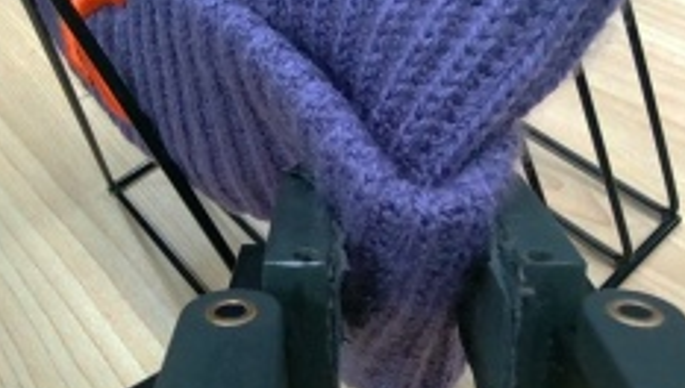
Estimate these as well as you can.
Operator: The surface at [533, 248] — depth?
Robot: 0.076 m
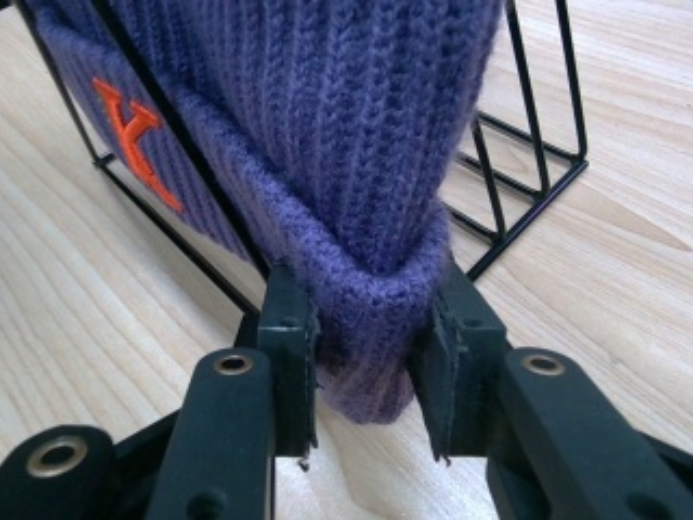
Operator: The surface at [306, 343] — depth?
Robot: 0.074 m
